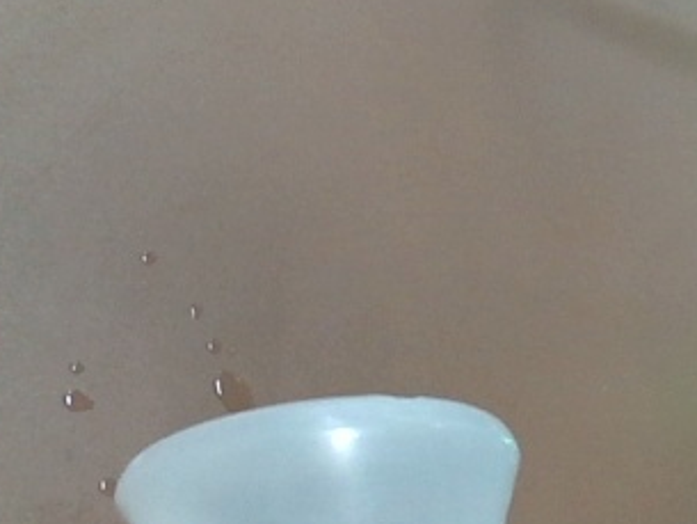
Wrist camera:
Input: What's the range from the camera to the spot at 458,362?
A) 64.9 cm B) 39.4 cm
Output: B
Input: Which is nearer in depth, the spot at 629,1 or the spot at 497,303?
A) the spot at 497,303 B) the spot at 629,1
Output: A
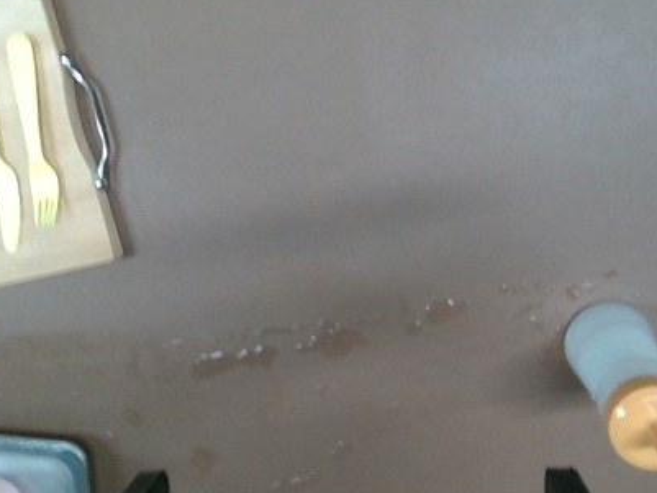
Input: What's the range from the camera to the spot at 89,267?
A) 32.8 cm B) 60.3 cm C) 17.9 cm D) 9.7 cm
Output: B
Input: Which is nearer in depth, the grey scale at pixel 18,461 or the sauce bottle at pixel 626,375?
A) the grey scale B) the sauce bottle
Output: B
